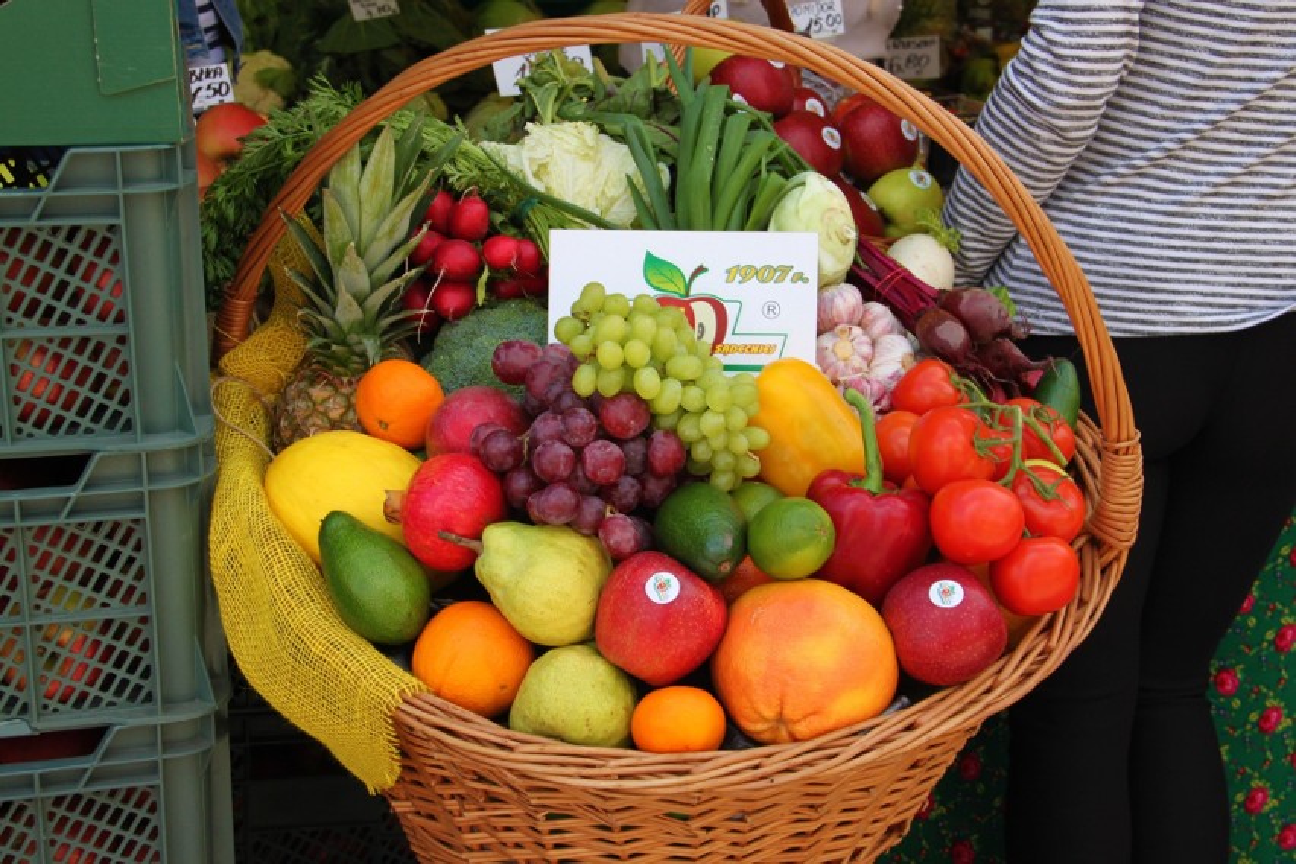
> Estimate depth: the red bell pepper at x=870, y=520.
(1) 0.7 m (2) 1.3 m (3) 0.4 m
(2)
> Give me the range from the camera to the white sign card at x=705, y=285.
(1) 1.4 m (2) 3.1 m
(1)
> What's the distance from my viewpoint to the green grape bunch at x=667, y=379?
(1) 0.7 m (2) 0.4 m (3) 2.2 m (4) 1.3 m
(4)
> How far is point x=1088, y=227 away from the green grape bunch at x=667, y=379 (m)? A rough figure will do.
0.5 m
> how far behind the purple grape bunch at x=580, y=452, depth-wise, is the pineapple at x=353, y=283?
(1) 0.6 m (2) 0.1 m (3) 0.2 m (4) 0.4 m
(3)
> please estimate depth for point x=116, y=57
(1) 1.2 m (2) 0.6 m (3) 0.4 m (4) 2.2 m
(1)
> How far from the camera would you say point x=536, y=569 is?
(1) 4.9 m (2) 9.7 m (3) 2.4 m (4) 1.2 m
(4)
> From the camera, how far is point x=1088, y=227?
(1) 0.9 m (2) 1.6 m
(2)
